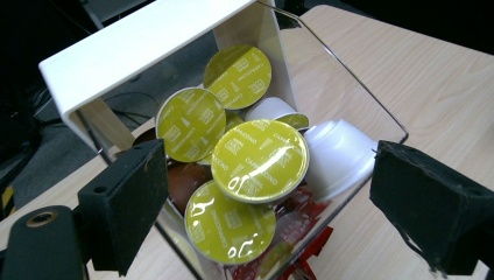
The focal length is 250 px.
1. Let me know the depth of the yellow coffee pod near (260, 165).
[A] 256 mm
[B] 132 mm
B
2. Set the gripper width for the yellow coffee pod near (260, 165): how wide is it?
[A] 105 mm
[B] 51 mm
B
